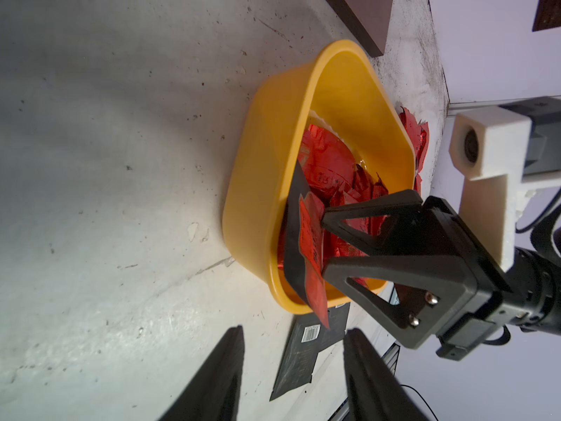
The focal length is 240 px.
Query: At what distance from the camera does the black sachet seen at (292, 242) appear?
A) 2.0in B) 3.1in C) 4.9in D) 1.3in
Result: C) 4.9in
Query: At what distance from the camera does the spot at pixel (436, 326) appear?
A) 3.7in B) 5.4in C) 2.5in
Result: B) 5.4in
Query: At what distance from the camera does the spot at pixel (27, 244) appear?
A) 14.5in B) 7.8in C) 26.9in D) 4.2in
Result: D) 4.2in
